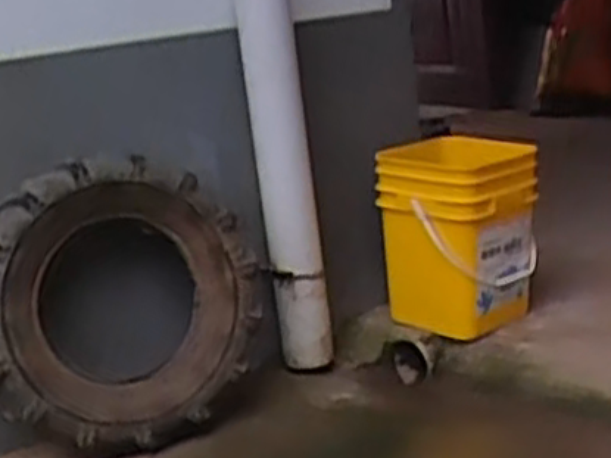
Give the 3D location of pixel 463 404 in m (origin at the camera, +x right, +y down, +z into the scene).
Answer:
(0.283, 0.314, 1.757)

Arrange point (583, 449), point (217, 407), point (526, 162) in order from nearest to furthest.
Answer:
point (583, 449) < point (217, 407) < point (526, 162)

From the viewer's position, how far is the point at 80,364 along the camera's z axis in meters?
1.603

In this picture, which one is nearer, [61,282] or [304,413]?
[61,282]

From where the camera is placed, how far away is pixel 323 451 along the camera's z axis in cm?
167.9

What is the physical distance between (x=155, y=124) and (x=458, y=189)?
22.96 inches

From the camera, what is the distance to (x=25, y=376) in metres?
1.556

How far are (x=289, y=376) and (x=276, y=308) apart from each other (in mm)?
142

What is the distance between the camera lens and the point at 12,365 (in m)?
1.547

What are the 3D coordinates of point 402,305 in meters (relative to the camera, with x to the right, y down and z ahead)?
(0.191, 0.151, 1.932)

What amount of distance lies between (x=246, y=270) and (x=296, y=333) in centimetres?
20.4

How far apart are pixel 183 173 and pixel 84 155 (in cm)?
16.8

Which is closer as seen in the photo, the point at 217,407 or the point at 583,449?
the point at 583,449

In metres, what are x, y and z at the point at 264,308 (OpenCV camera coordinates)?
(-0.073, 0.141, 1.747)

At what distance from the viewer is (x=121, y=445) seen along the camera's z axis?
1.611 m

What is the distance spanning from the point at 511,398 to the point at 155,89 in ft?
2.624

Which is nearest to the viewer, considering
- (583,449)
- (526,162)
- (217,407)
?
(583,449)

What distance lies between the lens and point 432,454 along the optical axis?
1584mm

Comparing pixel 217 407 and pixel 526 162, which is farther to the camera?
pixel 526 162

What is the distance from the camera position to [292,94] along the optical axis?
1.711 metres

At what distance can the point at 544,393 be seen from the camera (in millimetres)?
1684

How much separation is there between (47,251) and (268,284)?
0.394m

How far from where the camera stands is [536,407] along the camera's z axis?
1.654 meters
